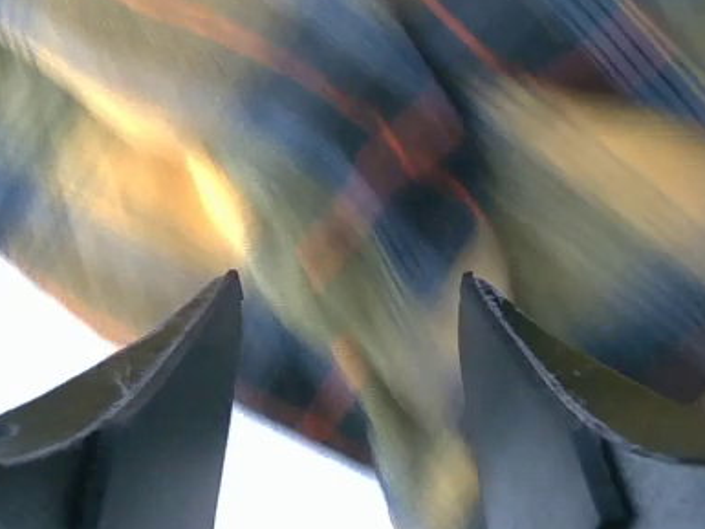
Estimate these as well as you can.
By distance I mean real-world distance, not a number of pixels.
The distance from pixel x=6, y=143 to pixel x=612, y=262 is six inches.
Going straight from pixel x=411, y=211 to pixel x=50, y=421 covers four inches.
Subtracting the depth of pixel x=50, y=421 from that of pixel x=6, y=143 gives four inches.
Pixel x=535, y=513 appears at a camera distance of four inches.
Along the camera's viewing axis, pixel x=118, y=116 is six inches out.
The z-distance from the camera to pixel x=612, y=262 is six inches.
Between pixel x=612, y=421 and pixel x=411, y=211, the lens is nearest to pixel x=612, y=421.
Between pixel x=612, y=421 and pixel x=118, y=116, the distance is five inches.
